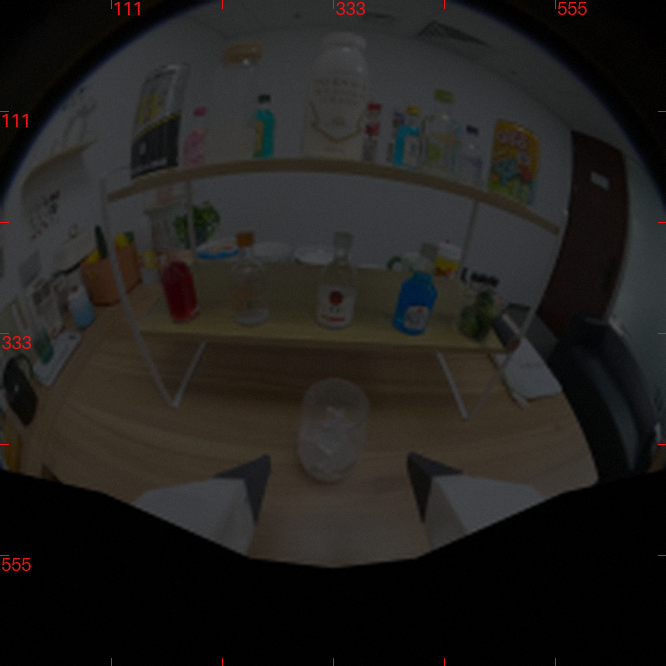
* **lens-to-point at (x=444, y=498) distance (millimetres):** 74
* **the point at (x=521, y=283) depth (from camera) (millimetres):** 2200
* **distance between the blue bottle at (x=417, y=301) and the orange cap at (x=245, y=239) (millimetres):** 180
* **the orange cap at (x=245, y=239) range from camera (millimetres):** 223
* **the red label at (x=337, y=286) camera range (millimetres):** 244
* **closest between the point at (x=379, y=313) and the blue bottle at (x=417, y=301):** blue bottle at (x=417, y=301)
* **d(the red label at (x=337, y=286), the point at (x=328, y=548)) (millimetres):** 287
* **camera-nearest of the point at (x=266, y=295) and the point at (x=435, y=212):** point at (x=266, y=295)
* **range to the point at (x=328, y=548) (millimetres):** 216
